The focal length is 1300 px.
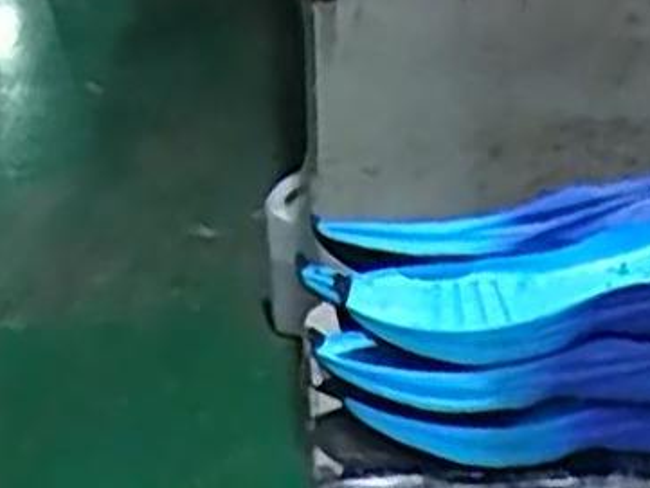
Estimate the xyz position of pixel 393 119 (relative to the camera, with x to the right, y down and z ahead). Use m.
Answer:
(0.083, -0.152, 1.582)

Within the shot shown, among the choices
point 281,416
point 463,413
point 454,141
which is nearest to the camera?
point 463,413

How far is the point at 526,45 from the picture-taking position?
159.8cm

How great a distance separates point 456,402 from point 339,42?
2.963ft

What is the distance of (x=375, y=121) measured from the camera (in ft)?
5.187

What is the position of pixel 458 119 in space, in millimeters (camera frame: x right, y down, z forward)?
(166, -155, 1614)

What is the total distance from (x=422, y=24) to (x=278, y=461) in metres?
0.853

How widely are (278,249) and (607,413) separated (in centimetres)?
147.4

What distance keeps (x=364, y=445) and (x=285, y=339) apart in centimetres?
145.5

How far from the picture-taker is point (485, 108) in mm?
1623

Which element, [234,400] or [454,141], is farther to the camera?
[234,400]

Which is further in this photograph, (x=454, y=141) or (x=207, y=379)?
(x=207, y=379)

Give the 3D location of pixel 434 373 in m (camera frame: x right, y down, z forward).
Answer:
(0.061, 0.072, 0.722)

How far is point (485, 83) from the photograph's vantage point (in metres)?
1.619

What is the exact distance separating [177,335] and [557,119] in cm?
102.4

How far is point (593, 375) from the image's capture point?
725 mm

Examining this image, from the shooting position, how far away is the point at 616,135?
1.643m

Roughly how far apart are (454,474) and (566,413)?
72 millimetres

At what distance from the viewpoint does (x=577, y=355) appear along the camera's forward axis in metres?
0.720

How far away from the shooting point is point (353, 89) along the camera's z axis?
61.83 inches

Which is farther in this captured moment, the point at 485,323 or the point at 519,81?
the point at 519,81

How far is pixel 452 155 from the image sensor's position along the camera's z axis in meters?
1.622

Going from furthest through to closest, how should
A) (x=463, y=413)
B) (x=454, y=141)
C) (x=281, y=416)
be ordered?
(x=281, y=416), (x=454, y=141), (x=463, y=413)
